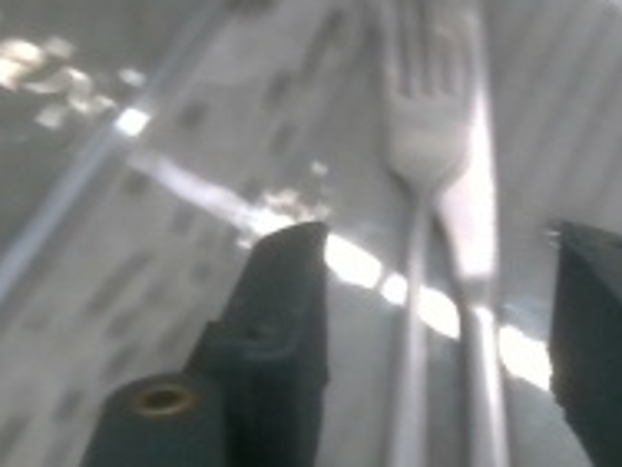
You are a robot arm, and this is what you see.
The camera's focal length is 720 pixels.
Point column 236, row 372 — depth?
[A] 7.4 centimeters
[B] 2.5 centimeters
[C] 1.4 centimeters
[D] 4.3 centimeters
[A] 7.4 centimeters
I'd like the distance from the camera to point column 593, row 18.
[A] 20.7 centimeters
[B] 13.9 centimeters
[A] 20.7 centimeters
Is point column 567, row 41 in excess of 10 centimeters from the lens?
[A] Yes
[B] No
[A] Yes
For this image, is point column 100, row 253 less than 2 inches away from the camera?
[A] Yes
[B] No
[B] No
